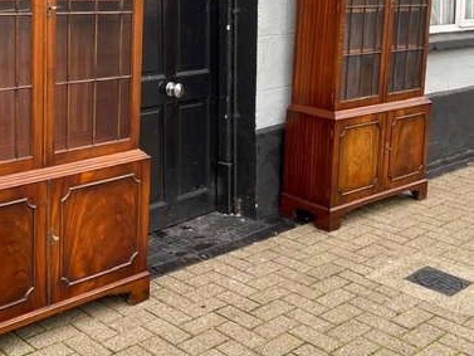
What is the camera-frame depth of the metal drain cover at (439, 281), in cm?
386.1
